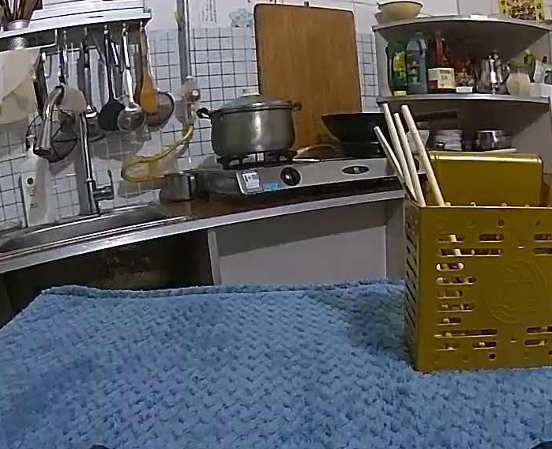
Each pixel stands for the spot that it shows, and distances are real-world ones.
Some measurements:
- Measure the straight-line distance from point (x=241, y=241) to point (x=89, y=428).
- around 0.92 m
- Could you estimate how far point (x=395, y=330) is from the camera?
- around 0.43 m
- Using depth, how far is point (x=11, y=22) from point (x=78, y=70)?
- around 0.29 m
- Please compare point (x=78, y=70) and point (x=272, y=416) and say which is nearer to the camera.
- point (x=272, y=416)
